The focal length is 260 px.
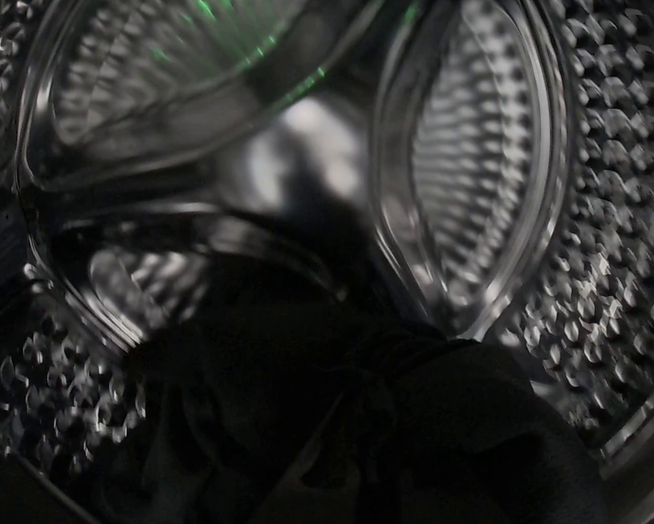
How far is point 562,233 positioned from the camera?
0.198 m

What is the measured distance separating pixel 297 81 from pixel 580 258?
28.0 cm

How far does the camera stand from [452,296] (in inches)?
9.37

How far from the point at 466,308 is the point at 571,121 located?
0.719 ft

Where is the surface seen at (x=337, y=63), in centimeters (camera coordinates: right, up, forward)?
(0.2, 11.4, 12.8)

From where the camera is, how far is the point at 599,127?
0.138 meters

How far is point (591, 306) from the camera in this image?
0.160 m

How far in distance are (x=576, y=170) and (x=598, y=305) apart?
0.133m

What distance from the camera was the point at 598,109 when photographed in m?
0.132

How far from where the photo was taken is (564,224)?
19.6 centimetres

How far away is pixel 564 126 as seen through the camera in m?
0.169

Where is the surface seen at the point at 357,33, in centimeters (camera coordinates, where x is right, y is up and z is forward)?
(1.3, 13.0, 11.9)

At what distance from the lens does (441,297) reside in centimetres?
22.9
